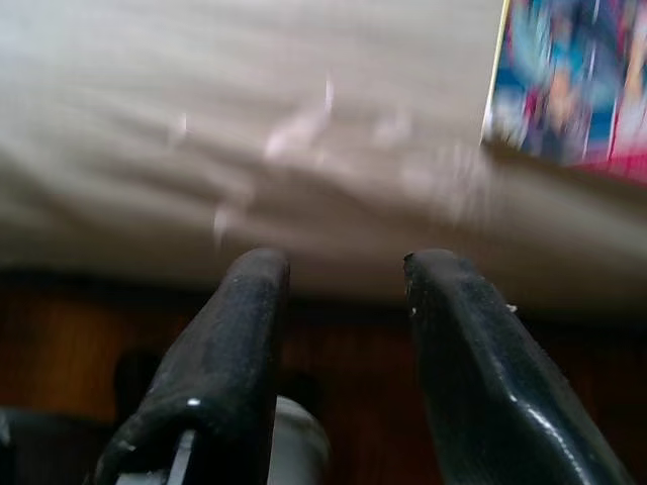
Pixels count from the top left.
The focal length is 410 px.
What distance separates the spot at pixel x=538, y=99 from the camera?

~0.340 m

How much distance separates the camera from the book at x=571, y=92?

~0.343 m

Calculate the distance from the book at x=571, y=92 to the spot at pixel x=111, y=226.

~0.396 m

